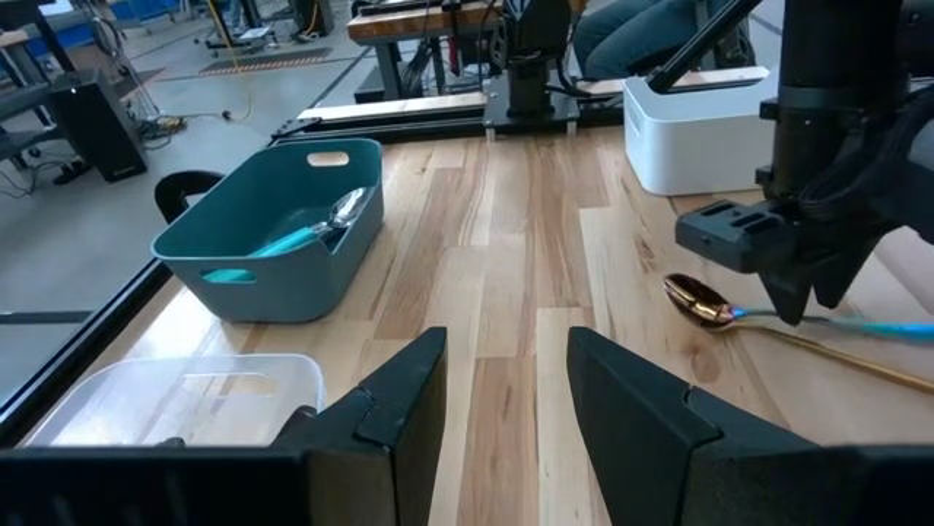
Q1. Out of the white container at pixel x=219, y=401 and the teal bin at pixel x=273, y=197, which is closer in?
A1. the white container

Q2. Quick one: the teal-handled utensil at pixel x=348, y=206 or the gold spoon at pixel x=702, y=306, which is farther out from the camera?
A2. The teal-handled utensil, by depth.

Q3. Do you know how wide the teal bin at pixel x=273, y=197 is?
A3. Looks like 217 mm.

